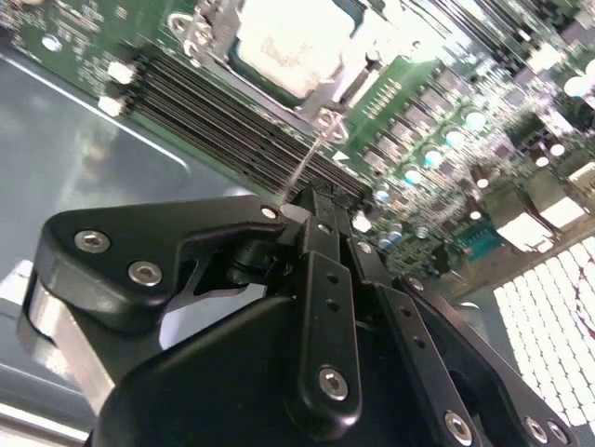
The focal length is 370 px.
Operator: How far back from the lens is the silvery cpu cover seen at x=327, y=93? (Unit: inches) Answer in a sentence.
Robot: The range from the camera to the silvery cpu cover seen at x=327, y=93 is 6.9 in.
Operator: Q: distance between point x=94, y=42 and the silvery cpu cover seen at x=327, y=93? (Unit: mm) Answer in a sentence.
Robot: A string stretched from point x=94, y=42 to the silvery cpu cover seen at x=327, y=93 would measure 119 mm.
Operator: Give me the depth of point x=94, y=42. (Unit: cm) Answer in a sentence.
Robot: The depth of point x=94, y=42 is 18.1 cm.
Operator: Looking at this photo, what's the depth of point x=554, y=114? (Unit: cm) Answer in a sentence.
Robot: The range from the camera to point x=554, y=114 is 17.4 cm.
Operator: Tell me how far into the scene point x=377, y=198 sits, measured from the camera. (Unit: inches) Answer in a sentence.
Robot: The range from the camera to point x=377, y=198 is 8.3 in.
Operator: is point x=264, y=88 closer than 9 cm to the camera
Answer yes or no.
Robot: no
